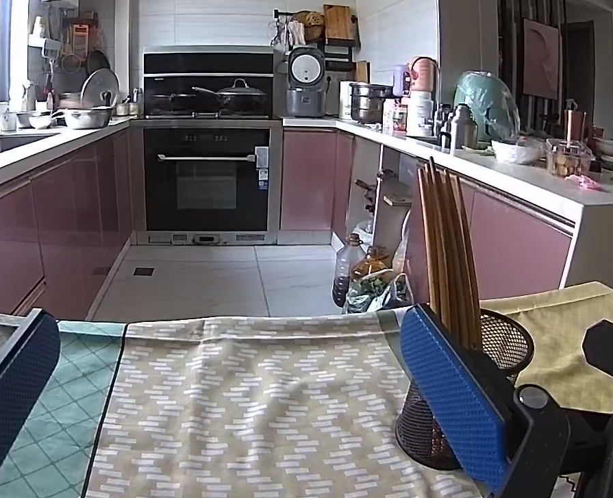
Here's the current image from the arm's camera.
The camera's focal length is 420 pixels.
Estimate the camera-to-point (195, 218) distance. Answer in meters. 2.55
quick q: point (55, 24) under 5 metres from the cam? Yes.
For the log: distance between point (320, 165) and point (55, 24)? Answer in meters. 1.92
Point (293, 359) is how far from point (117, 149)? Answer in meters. 2.14
